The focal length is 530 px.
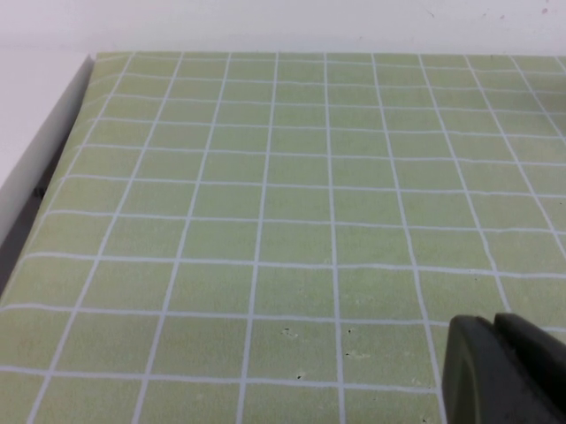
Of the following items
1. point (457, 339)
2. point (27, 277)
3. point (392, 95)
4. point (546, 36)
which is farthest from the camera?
point (546, 36)

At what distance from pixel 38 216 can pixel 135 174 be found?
74mm

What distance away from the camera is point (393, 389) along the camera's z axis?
0.269m

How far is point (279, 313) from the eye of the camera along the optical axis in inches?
11.97

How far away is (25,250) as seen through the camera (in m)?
0.340

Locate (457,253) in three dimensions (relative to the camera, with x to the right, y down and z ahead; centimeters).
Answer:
(11.4, 2.2, 34.2)

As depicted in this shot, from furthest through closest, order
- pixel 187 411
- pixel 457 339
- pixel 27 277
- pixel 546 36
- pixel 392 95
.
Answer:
1. pixel 546 36
2. pixel 392 95
3. pixel 27 277
4. pixel 187 411
5. pixel 457 339

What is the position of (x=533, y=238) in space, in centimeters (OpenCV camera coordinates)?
(16.8, 1.2, 35.5)

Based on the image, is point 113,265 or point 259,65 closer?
point 113,265

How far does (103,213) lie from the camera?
367 mm

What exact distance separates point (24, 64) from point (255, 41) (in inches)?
9.12

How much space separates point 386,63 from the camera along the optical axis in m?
0.553

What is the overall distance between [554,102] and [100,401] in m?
0.461

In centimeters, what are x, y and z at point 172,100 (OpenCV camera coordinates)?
(-9.7, -10.8, 48.6)

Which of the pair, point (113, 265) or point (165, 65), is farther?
point (165, 65)

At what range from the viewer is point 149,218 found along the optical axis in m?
0.364

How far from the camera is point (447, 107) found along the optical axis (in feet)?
1.601

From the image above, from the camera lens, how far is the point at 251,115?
0.471m

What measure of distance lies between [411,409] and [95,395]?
6.08 inches

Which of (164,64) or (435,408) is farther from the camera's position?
(164,64)

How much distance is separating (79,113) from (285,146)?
0.184 m

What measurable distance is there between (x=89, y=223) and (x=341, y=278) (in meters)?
0.172

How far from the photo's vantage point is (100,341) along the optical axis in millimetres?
288
